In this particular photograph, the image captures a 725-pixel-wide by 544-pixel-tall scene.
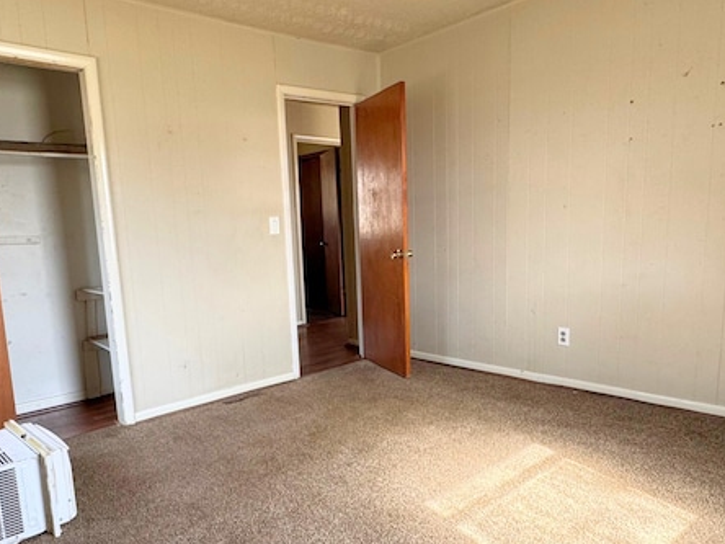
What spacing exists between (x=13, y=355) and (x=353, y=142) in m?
2.97

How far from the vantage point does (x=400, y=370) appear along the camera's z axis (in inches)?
154

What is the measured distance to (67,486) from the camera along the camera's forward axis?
2006mm

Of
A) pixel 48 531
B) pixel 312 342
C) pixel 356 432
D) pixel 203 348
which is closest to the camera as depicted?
pixel 48 531

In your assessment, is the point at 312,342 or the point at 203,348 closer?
the point at 203,348

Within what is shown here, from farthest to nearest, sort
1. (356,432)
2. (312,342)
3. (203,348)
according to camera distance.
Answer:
(312,342), (203,348), (356,432)

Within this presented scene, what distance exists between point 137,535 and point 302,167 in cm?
554

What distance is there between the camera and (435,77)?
4.13 m

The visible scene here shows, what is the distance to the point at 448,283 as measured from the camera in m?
4.19

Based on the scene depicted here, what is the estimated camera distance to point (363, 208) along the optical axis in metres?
4.31

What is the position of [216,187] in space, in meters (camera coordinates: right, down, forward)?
(-0.97, -0.55, 3.51)

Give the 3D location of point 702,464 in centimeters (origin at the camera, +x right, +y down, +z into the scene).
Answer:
(153, 88, 245)

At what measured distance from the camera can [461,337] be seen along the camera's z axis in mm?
4153

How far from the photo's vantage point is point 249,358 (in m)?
3.72

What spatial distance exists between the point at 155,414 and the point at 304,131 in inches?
149

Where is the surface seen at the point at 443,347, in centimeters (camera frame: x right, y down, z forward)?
(64, 61, 429)

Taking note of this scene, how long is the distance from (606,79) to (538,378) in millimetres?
1916

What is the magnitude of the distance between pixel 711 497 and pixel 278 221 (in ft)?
9.58

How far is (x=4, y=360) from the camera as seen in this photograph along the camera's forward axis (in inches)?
105

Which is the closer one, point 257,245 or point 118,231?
point 118,231

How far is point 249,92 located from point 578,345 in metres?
2.76

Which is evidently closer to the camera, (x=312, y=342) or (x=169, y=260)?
(x=169, y=260)

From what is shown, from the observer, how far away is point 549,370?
368cm
